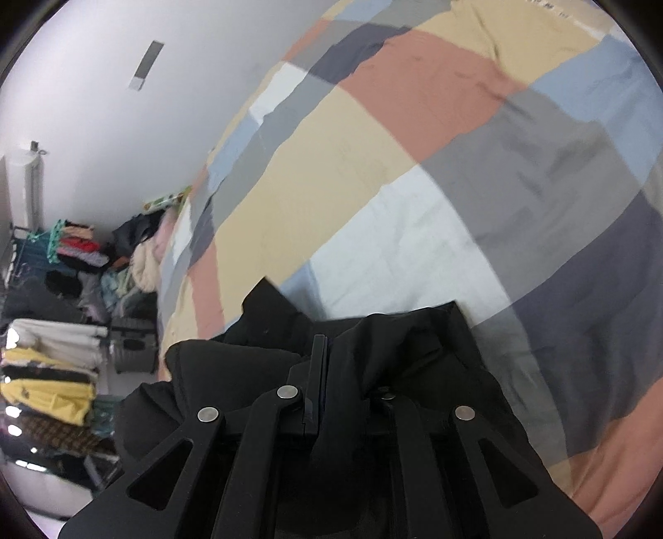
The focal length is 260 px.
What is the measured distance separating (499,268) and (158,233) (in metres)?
2.031

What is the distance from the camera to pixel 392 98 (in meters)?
0.260

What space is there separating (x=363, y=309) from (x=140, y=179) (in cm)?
205.5

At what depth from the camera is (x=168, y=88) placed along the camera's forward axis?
1010 mm

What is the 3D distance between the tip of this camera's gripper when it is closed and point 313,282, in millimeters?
182

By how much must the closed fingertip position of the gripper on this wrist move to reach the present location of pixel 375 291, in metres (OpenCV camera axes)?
(0.042, -0.023, 0.115)

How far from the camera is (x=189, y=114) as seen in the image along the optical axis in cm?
123.9

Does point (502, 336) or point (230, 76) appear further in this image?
point (230, 76)

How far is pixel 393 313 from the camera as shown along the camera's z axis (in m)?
0.226

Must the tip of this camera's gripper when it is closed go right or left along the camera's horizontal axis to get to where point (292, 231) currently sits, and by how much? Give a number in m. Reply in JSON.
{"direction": "left", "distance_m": 0.055}

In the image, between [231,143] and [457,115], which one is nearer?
[457,115]

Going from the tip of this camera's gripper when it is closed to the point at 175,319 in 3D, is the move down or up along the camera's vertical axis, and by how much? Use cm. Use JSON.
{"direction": "down", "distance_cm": 10.5}

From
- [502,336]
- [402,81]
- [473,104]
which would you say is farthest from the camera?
[402,81]

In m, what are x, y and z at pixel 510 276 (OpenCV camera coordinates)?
(0.137, -0.001, 0.158)

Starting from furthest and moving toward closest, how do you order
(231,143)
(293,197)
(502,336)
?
(231,143) > (293,197) > (502,336)

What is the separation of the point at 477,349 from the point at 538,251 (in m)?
0.089

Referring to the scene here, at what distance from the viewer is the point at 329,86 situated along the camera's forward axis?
356 millimetres

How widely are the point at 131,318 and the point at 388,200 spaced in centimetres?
219.6

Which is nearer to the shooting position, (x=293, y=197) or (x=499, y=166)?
(x=499, y=166)

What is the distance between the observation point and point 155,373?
1.940 metres

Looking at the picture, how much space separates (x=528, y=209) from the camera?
15.1 centimetres

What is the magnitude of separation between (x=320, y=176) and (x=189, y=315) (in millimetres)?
541

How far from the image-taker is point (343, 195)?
295 millimetres

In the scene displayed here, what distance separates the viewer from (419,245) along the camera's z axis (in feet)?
0.716

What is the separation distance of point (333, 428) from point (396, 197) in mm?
223

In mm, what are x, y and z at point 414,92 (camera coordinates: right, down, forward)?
(102, -226, 238)

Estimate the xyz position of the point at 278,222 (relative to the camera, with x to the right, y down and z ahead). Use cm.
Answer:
(-8.2, -8.7, 38.5)
